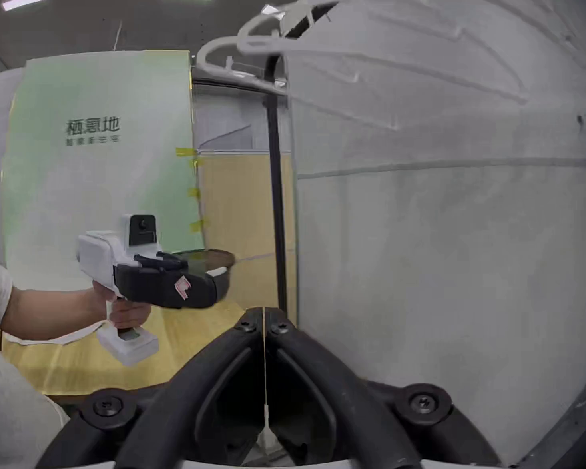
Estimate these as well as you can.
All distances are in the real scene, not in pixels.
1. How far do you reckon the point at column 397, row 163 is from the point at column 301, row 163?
434 millimetres.
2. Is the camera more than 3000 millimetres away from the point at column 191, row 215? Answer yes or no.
No.
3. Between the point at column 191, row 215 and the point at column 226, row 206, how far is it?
216 millimetres.
